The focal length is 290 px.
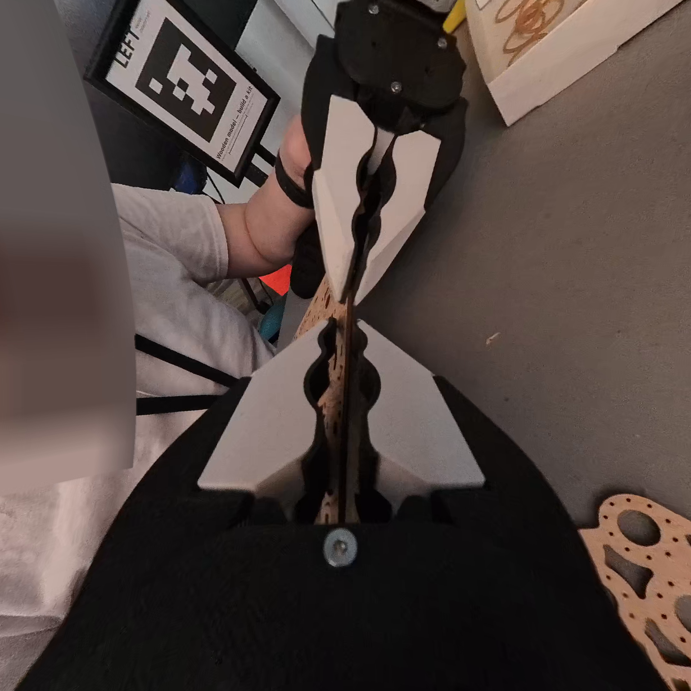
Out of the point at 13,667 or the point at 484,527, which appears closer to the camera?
the point at 484,527

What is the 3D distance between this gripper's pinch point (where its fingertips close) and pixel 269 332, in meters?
0.52

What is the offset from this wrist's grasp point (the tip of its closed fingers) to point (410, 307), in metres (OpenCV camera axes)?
(0.049, -0.014, 0.059)

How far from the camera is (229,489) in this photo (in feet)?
0.21

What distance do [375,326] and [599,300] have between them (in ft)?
0.45

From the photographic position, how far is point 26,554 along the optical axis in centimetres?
19.6

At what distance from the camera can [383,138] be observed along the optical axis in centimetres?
17.4

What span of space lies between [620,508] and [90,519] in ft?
1.00

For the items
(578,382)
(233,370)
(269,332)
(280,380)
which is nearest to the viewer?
(280,380)

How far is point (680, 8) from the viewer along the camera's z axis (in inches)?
5.71

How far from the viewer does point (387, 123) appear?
0.17 metres

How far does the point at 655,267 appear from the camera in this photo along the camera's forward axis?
118 mm

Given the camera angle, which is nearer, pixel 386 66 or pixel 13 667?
pixel 386 66

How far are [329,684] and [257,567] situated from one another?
1.8 centimetres

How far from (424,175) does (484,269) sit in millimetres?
65

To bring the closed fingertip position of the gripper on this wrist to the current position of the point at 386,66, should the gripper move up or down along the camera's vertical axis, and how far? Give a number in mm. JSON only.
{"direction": "up", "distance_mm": 132}

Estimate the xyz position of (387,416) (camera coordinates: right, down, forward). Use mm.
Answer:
(12, 20, 81)

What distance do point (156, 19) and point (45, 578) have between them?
90.4cm

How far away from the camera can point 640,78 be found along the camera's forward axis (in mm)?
148

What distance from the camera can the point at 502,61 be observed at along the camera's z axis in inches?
8.92

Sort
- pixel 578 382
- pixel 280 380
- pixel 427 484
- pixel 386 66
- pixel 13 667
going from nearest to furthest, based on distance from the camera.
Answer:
pixel 427 484 < pixel 280 380 < pixel 578 382 < pixel 386 66 < pixel 13 667

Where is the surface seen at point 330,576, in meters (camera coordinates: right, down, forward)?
(-0.002, 0.037, 0.047)

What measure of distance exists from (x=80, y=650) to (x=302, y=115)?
0.19 m

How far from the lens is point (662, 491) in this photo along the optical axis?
97 millimetres

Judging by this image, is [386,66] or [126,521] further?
[386,66]

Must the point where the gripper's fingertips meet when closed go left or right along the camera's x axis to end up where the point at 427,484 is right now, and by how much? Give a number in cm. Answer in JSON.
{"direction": "right", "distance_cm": 2.0}

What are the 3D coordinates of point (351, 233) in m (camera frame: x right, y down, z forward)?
(0.003, -0.056, 0.144)
